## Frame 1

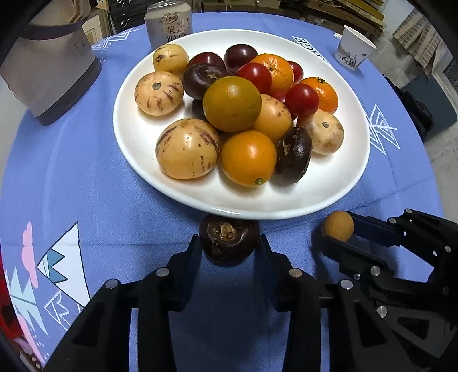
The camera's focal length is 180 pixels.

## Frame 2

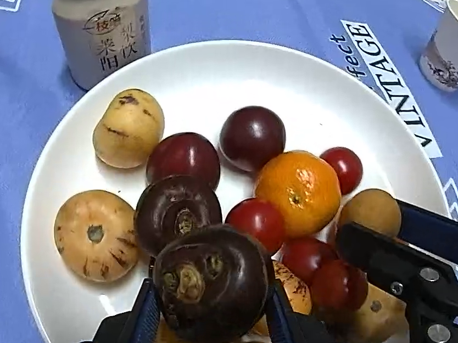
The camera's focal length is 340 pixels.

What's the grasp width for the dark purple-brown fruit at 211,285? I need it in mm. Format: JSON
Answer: {"estimate_mm": 37}
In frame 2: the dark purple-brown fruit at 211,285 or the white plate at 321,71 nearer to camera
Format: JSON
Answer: {"estimate": "dark purple-brown fruit"}
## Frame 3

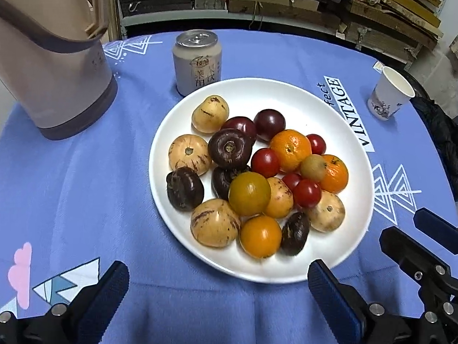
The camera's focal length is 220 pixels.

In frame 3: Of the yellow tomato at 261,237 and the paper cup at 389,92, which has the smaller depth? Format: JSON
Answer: {"estimate": "yellow tomato"}
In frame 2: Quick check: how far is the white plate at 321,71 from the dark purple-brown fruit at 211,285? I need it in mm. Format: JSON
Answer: {"estimate_mm": 187}
